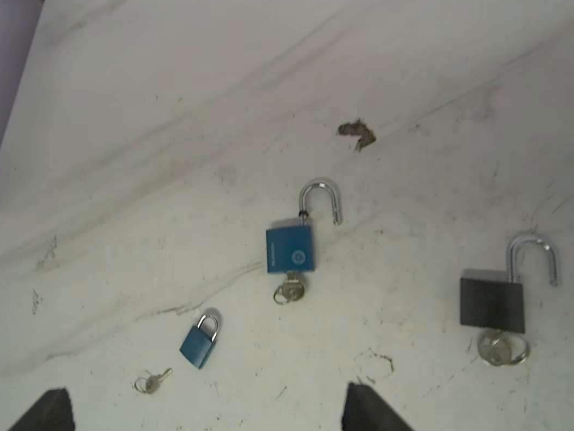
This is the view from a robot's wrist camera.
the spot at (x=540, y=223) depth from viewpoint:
11.1 inches
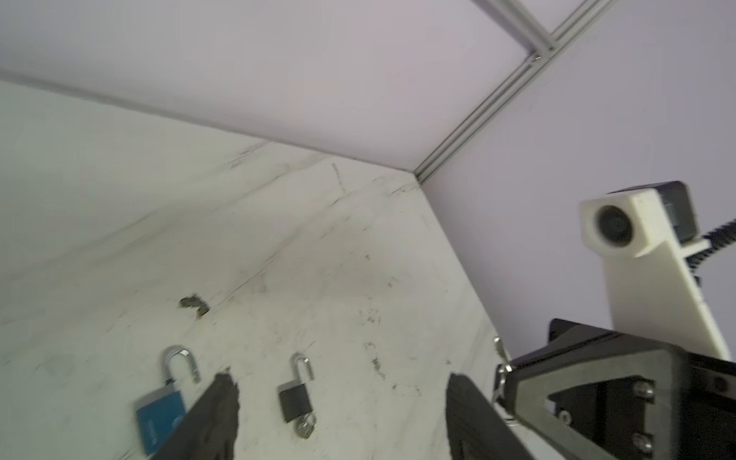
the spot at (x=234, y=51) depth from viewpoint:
19.3 inches
